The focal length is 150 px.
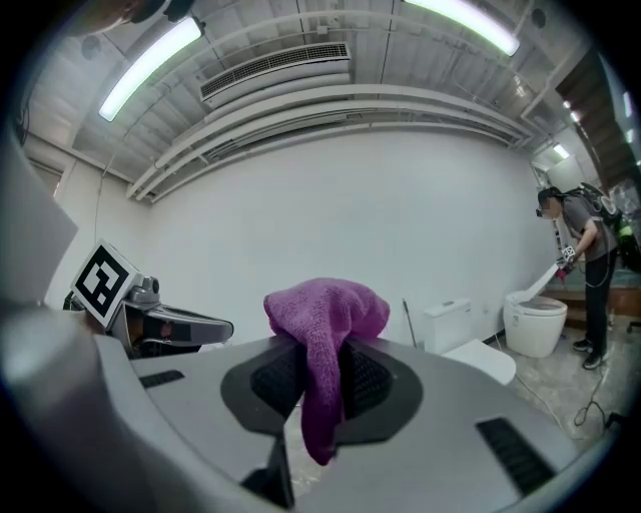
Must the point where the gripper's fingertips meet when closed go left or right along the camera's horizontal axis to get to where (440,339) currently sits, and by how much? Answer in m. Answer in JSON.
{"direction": "right", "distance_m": 0.810}

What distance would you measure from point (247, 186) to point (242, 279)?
1.007 metres

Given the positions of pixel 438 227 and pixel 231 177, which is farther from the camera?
pixel 231 177

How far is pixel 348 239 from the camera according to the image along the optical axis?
131.7 centimetres

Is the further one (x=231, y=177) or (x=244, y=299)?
(x=231, y=177)

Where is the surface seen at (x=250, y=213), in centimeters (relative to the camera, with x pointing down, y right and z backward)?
(-43.8, -74.3, -144.9)

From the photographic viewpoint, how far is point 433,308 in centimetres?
92.1

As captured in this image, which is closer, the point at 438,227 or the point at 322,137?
the point at 438,227

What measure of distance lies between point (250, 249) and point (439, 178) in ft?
6.996

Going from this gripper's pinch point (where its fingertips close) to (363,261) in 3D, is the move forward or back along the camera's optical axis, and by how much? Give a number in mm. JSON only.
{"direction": "forward", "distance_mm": 1174}

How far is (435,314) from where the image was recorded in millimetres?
828

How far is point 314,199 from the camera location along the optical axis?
1396mm

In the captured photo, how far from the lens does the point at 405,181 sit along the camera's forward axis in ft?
4.392

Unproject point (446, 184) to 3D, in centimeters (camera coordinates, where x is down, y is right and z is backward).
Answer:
(-78.3, 135.4, -129.4)

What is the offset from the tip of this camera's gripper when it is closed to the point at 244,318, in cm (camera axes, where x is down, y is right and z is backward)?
(54.5, -74.4, -120.1)

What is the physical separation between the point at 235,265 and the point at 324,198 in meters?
1.088

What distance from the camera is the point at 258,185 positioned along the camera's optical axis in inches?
58.42

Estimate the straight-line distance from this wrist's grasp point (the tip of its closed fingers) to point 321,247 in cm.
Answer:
123.0

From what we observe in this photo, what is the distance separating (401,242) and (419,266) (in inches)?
10.53

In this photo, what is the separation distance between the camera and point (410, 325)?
111.0cm

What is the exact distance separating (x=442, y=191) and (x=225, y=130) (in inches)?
95.37

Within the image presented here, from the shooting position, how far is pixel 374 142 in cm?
142.3

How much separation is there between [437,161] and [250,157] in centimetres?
221.2

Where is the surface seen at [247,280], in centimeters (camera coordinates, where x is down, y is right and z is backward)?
(23.0, -71.9, -135.9)

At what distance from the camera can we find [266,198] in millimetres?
1451
